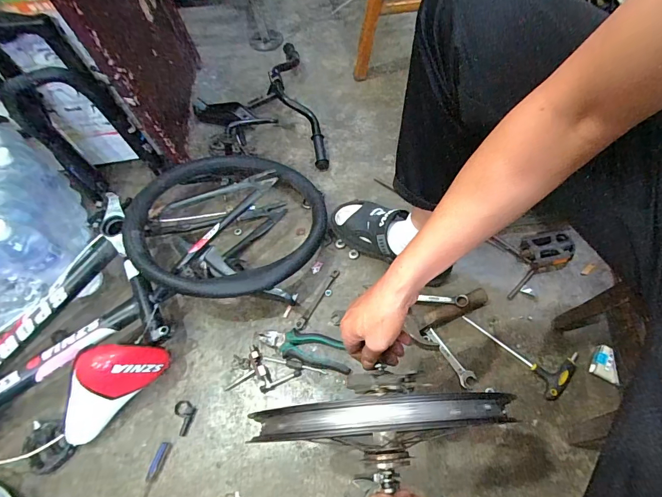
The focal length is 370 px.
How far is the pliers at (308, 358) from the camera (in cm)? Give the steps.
Edge pixels: (257, 336), (350, 371)
Physical size across the view ≈ 18.8 cm
Size in pixels = sqrt((350 - 257)^2 + (371 - 336)^2) = 99 px
Depth = focal length * physical size / size in pixels = 370 * 18.8 / 99 = 70.3 cm
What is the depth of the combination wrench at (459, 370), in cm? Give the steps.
Edge pixels: (430, 329), (472, 388)
Physical size across the view ≈ 13.5 cm
Size in pixels = sqrt((472 - 430)^2 + (388 - 329)^2) = 72 px
Depth = focal length * physical size / size in pixels = 370 * 13.5 / 72 = 69.4 cm
